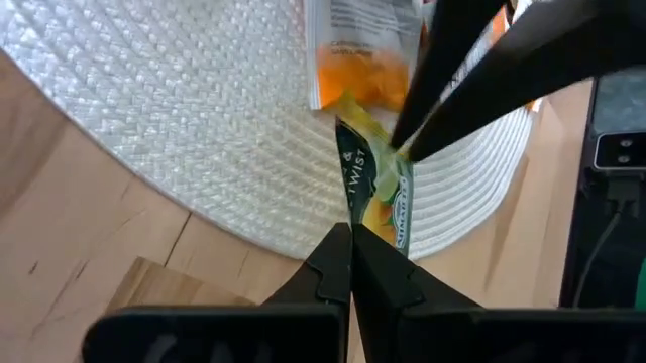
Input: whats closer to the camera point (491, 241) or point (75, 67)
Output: point (75, 67)
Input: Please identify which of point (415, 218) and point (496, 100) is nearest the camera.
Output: point (496, 100)
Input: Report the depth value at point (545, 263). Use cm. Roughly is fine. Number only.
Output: 27
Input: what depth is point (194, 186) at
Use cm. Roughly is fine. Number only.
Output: 10
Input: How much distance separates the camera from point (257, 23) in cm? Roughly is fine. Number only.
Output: 12
